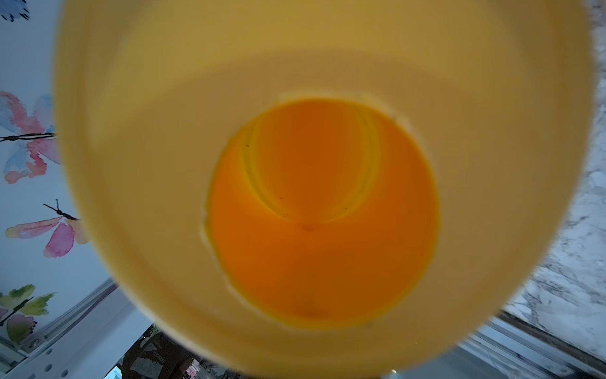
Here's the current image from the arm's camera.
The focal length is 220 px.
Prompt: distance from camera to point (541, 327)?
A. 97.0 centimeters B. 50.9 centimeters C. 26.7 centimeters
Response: C. 26.7 centimeters

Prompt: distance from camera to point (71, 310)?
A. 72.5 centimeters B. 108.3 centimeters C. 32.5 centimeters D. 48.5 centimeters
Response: D. 48.5 centimeters

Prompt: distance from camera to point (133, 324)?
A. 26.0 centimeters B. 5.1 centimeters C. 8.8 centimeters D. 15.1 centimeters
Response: A. 26.0 centimeters

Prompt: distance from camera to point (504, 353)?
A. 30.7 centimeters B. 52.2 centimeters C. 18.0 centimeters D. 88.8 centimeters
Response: A. 30.7 centimeters

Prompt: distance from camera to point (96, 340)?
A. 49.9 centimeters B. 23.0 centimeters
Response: B. 23.0 centimeters

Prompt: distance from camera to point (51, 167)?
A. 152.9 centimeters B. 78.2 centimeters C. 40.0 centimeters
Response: C. 40.0 centimeters

